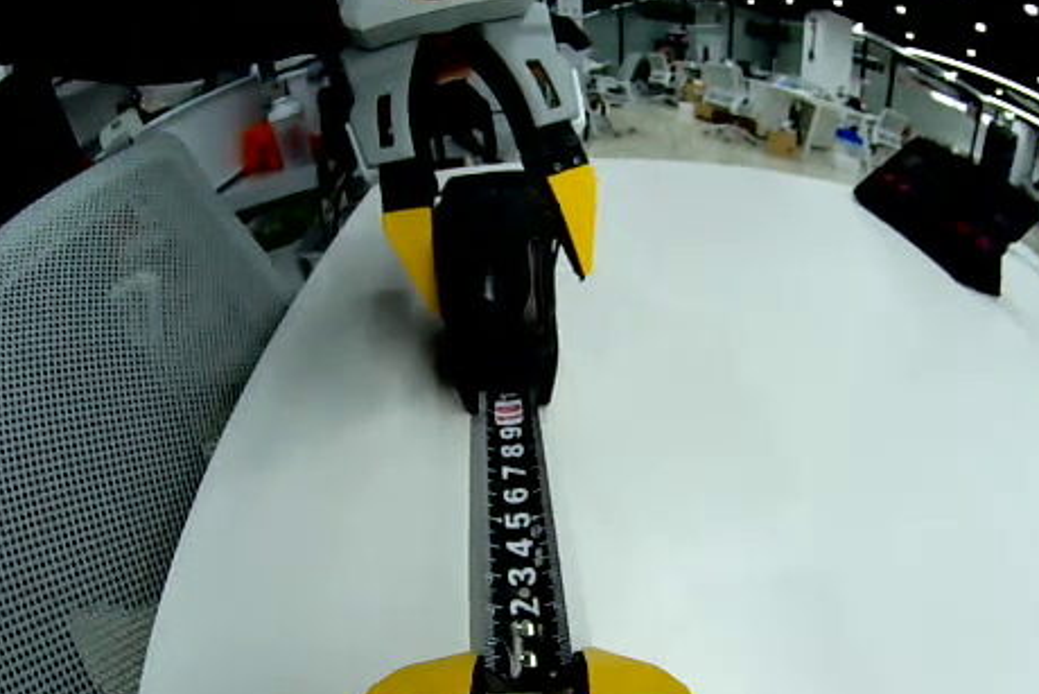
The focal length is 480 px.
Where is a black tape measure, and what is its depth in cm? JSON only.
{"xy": [527, 622], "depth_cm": 12.3}
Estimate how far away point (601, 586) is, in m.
0.144
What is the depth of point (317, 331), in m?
0.256
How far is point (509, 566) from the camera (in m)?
0.138
